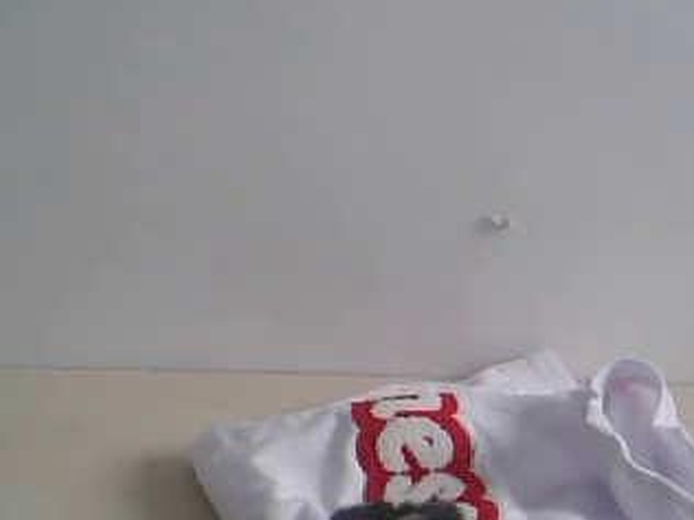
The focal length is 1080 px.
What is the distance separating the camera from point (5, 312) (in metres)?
0.755

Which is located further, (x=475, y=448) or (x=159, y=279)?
(x=159, y=279)

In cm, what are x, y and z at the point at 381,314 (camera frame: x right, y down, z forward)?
(2.4, 3.9, 76.9)

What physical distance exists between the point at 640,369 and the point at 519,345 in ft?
0.433

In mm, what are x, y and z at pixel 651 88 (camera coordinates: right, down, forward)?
(194, -109, 690)

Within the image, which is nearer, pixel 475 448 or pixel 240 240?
pixel 475 448

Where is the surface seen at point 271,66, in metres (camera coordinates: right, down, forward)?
(-0.047, -0.120, 0.676)

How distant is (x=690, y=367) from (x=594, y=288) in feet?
0.341

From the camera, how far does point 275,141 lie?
700 millimetres

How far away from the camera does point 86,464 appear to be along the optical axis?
26.63 inches

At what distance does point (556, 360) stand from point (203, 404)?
0.846ft

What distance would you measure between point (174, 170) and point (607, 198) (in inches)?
11.38

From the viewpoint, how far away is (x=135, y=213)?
0.723 meters

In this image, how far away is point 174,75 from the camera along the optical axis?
0.676 metres

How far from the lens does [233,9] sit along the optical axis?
657mm

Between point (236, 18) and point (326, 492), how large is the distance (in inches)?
11.30

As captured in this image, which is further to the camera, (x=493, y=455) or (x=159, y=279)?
(x=159, y=279)

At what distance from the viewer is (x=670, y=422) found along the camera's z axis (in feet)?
2.095

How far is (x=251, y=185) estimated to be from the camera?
71.6 centimetres

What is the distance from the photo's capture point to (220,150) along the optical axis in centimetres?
70.3

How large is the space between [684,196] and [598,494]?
9.20 inches
